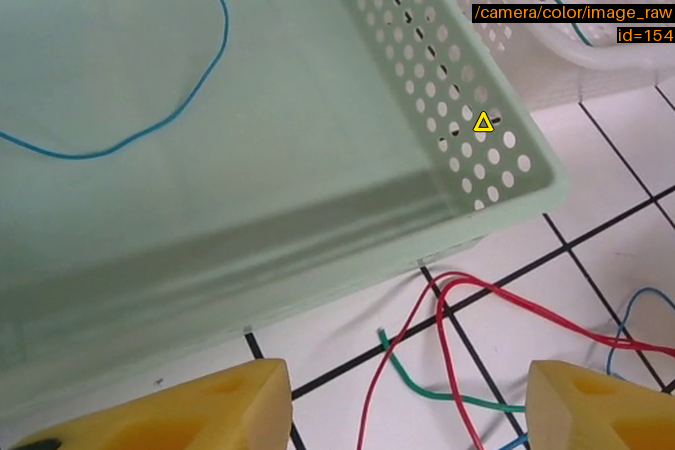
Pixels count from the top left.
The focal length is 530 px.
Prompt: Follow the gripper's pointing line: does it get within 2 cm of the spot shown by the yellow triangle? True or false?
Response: False.

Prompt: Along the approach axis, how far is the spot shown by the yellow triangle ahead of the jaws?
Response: Around 20.2 cm.

